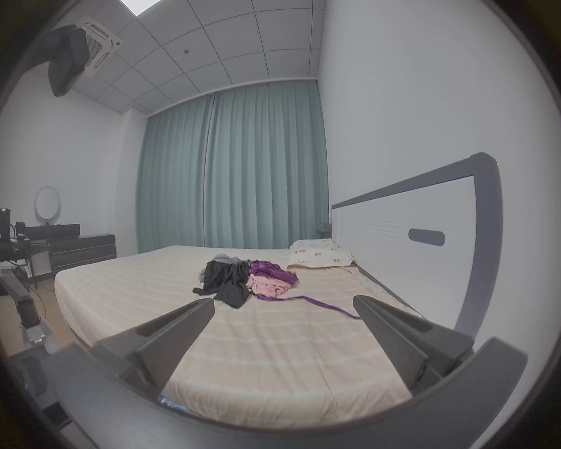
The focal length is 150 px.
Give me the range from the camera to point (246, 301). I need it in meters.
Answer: 0.561 meters.
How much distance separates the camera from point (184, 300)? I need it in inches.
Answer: Looks like 20.5 inches.
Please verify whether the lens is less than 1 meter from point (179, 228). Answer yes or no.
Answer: No
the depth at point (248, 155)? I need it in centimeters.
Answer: I'd estimate 192.1 centimeters.
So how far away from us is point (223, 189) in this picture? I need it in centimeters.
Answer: Roughly 197.5 centimeters from the viewpoint.
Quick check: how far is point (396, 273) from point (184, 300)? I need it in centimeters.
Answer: About 85.5 centimeters, straight-line.
